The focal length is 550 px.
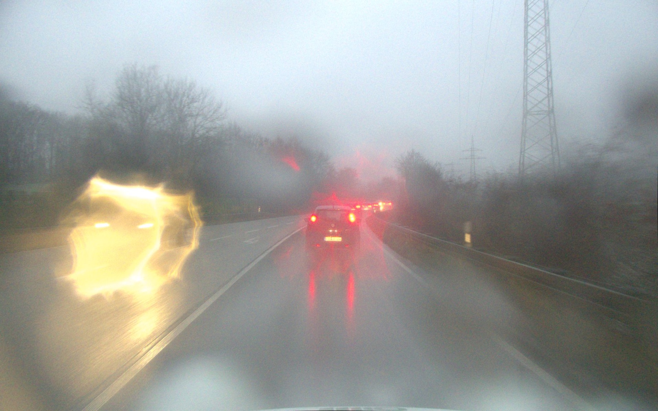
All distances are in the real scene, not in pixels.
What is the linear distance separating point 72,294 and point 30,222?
11251 mm

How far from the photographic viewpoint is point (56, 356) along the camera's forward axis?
5543 mm

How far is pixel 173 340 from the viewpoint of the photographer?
243 inches

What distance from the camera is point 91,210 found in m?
23.3

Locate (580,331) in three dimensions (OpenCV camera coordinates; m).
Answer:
(3.00, 1.50, 6.73)

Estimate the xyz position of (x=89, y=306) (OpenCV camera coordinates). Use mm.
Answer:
(-3619, 1463, 8181)

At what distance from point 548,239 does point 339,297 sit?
232 inches

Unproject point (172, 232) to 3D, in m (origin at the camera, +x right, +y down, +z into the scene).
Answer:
(-5.41, 0.97, 18.45)

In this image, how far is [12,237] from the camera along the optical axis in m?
17.5

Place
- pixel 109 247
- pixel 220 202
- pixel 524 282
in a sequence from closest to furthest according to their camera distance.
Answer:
pixel 524 282 < pixel 109 247 < pixel 220 202

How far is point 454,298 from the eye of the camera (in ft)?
29.2

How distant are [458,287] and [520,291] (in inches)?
45.1

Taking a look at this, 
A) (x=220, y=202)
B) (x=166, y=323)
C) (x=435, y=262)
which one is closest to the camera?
(x=166, y=323)

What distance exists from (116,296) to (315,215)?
7548mm

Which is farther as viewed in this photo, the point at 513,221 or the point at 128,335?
the point at 513,221

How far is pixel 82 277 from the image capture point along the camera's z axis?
36.9 feet

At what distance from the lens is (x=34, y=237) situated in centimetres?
1894

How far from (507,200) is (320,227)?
794 cm

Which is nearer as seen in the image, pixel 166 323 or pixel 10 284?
pixel 166 323

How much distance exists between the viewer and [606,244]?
11.5 metres

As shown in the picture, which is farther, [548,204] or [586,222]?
[548,204]

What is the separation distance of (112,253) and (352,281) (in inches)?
313

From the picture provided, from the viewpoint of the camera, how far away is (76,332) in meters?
6.68
